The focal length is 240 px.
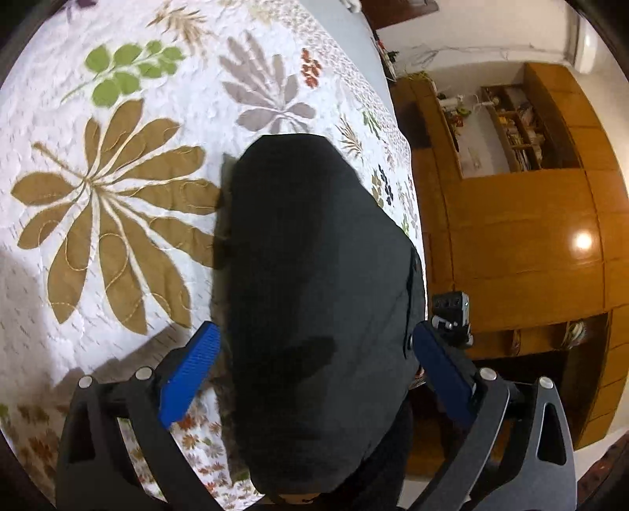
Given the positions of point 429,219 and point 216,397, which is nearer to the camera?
point 216,397

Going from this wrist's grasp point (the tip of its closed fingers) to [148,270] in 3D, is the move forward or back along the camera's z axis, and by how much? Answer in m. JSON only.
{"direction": "back", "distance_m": 0.034}

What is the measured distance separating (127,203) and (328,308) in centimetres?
12.3

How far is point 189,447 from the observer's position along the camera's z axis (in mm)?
92

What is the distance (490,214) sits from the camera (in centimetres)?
141.1

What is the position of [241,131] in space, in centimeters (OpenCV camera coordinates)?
(-6.3, -10.8, 17.8)

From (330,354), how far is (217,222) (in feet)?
0.344

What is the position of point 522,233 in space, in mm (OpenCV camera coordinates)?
(1501, -184, 1271)

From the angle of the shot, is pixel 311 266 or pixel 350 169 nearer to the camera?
pixel 311 266

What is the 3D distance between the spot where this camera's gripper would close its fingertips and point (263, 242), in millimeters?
53

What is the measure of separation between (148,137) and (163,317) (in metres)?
0.103

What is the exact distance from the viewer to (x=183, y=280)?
0.373 feet

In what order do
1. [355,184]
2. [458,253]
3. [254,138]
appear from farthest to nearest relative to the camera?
1. [458,253]
2. [254,138]
3. [355,184]

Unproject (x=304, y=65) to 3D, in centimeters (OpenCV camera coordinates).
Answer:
(-1.7, -30.2, 28.7)

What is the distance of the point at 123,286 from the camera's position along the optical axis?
0.277ft

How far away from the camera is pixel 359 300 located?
15.5 cm

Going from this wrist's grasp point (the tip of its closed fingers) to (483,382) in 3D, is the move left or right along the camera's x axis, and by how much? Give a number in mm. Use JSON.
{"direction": "right", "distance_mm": 56}

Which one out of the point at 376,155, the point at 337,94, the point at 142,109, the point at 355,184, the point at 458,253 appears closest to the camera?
the point at 142,109

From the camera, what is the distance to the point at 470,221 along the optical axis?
4.896 ft

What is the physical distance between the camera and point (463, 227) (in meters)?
1.522

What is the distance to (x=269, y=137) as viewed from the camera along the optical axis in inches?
6.12

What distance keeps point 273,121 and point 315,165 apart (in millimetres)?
115

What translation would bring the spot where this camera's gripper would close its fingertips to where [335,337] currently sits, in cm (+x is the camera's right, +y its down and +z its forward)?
(1.2, 1.1, 0.5)

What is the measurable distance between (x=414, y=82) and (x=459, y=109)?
653 millimetres

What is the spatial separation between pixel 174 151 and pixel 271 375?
0.475 ft

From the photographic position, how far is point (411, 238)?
0.591 m

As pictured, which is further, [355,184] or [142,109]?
[355,184]
